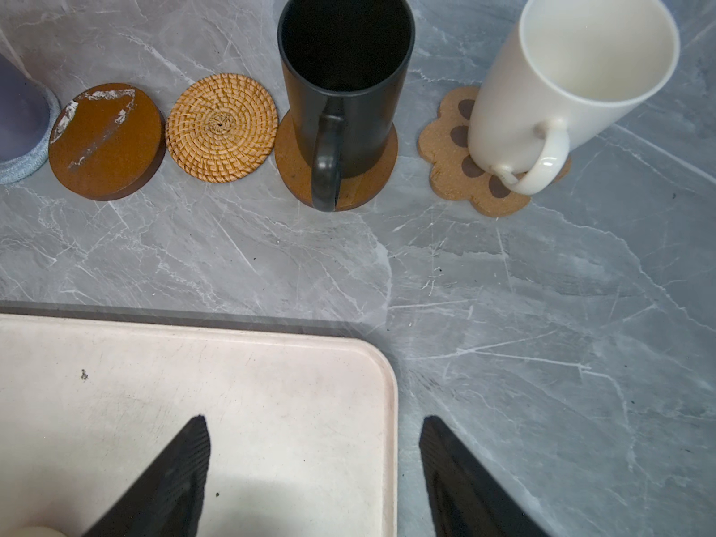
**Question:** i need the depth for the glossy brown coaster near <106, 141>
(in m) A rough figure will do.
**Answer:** 0.25m

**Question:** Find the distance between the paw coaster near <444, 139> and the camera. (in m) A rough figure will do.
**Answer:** 0.28m

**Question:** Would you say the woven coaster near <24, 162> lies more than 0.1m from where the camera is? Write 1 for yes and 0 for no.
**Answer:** 1

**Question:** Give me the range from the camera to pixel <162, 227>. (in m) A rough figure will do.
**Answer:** 0.25m

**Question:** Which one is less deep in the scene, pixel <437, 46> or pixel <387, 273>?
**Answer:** pixel <387, 273>

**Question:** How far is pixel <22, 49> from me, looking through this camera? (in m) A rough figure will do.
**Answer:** 0.27m

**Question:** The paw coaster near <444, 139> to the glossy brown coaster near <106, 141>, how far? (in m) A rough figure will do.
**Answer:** 0.31m

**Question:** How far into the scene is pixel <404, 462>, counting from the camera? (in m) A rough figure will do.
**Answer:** 0.23m

